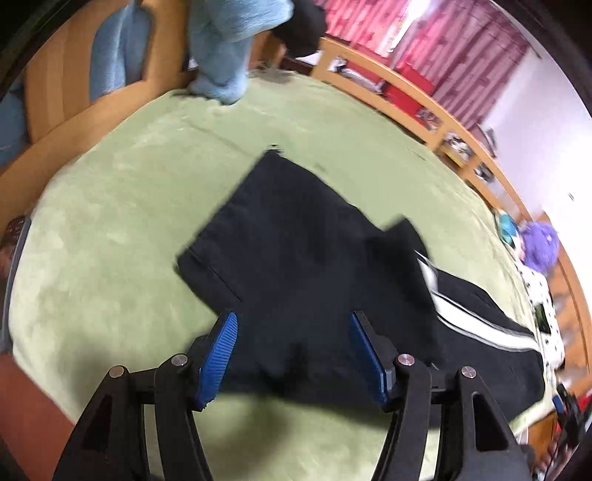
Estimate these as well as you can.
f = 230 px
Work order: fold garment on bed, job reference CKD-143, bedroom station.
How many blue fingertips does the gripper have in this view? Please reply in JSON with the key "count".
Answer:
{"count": 2}
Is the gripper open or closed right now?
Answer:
The gripper is open.
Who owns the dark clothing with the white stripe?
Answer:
Can't tell from the photo.
Could you estimate how far pixel (417,375) is from the camera? Answer in inches. Digits only.
Answer:
2.4
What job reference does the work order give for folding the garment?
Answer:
The job reference is CKD-143.
dist pixel (135,148) to the green bed cover seen at (122,221)? Answer in inches. Digits only.
Answer:
5.6
Need depth of the green bed cover seen at (122,221) from the camera. Answer in inches. Digits only.
Answer:
7.1
